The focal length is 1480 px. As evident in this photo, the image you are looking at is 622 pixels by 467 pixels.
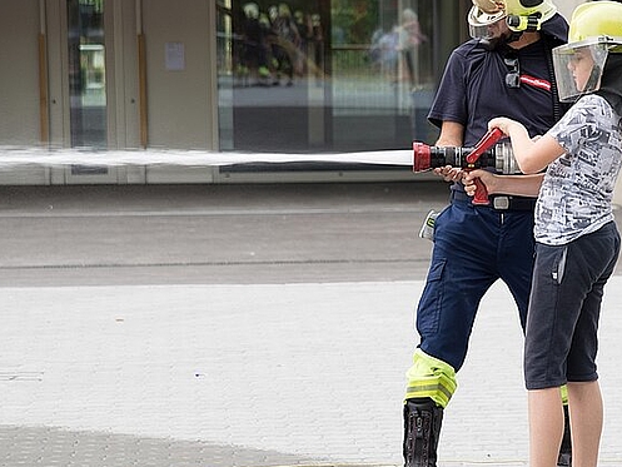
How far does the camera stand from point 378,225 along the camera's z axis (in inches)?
641

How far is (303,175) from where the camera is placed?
70.0 feet

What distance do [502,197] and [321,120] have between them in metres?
16.5

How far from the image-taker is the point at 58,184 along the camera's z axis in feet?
68.8

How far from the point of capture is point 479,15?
16.0ft

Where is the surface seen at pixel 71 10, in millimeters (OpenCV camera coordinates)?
(-3377, -3152, 21091)

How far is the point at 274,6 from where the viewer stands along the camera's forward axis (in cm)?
2133

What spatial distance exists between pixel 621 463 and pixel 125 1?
16.2 metres

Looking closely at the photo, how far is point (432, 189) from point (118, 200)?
4418 mm

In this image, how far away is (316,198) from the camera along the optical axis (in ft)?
63.4

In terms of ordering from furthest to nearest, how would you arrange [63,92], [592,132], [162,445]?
1. [63,92]
2. [162,445]
3. [592,132]

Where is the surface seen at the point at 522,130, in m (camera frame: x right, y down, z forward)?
(0.67, -0.33, 4.68)

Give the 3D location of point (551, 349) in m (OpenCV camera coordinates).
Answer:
(0.78, 0.38, 4.77)

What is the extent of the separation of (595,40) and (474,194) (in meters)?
0.67

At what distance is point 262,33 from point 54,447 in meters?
15.4

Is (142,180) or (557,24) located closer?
(557,24)

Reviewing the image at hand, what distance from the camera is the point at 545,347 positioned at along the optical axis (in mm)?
4774

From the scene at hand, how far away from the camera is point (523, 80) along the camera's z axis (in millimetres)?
4935

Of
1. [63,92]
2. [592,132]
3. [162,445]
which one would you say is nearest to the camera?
[592,132]

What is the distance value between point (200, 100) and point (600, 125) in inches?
663

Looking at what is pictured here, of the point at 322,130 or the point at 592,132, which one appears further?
the point at 322,130

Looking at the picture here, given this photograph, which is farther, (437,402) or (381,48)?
(381,48)

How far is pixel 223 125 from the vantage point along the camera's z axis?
21303 mm
